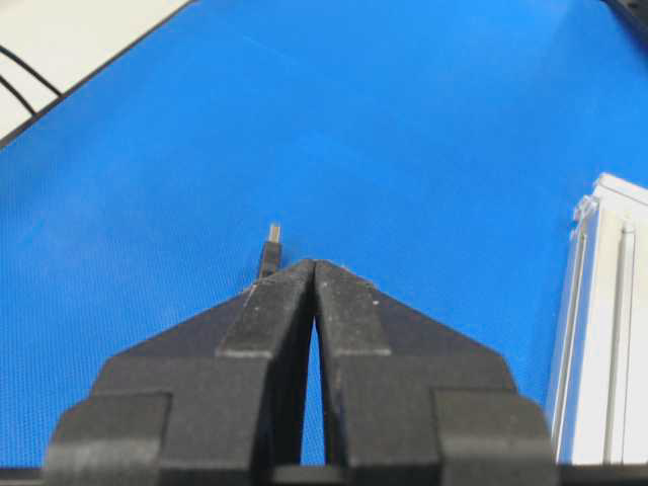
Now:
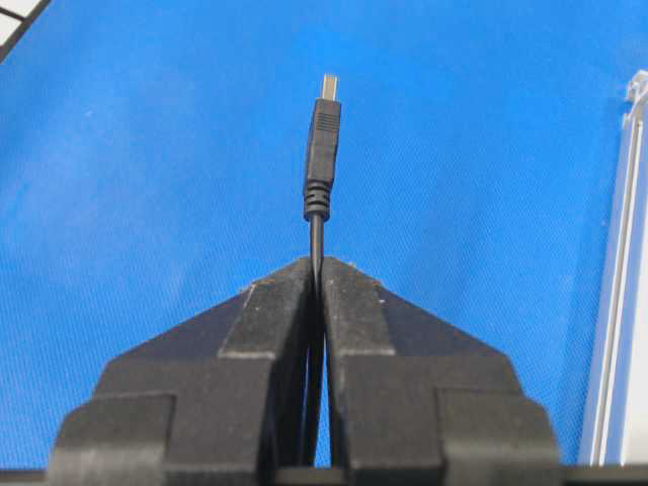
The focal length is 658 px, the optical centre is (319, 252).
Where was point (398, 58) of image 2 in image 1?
[382, 165]
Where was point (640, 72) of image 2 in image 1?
[585, 197]
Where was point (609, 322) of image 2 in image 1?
[557, 390]
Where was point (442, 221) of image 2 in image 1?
[412, 295]
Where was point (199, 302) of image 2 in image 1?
hidden
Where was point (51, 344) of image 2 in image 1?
[47, 352]
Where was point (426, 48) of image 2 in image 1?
[406, 160]
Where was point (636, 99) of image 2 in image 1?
[581, 218]
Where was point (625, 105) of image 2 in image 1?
[572, 224]
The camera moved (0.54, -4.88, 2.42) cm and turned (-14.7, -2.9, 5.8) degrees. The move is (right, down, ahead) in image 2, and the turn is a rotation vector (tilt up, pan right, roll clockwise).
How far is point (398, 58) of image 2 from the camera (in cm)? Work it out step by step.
In image 1: (382, 165)
Lens distortion: small
Without the rotation = (382, 165) rotated by (14.7, 2.9, -5.8) degrees = (403, -26)
Disparity in y = -26 − 58 = -84 px
Pixels from centre = -26 − 252 = -278 px
Depth = (focal length × move down − pixels from centre × move ahead) / disparity = (658 × (-4.88) − (-278) × 2.42) / (-84) = (-3211.04 − (-672.76)) / (-84) = -2538.28 / (-84) = 30.2 cm
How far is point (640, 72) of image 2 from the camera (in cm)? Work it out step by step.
In image 1: (585, 197)
Lens distortion: small
Without the rotation = (585, 197) rotated by (14.7, 2.9, -5.8) degrees = (627, -16)
Disparity in y = -16 − 72 = -88 px
Pixels from centre = -16 − 252 = -268 px
Depth = (focal length × move down − pixels from centre × move ahead) / disparity = (658 × (-4.88) − (-268) × 2.42) / (-88) = (-3211.04 − (-648.56)) / (-88) = -2562.48 / (-88) = 29.1 cm
